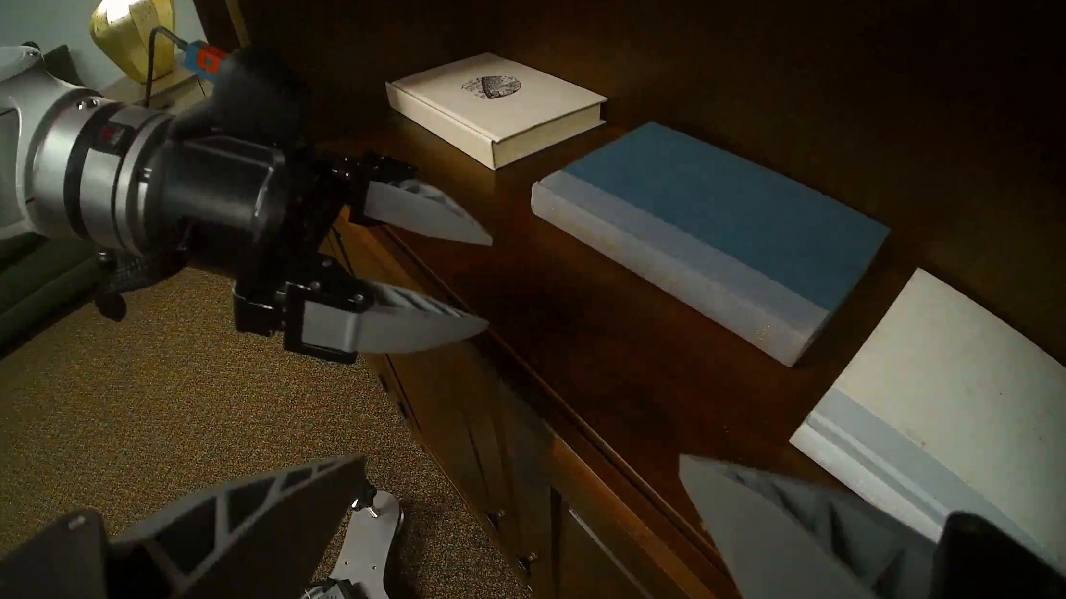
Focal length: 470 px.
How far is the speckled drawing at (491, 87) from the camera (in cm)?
55.9
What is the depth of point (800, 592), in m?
0.068
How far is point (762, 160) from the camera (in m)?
0.393
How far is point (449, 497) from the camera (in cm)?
103.0
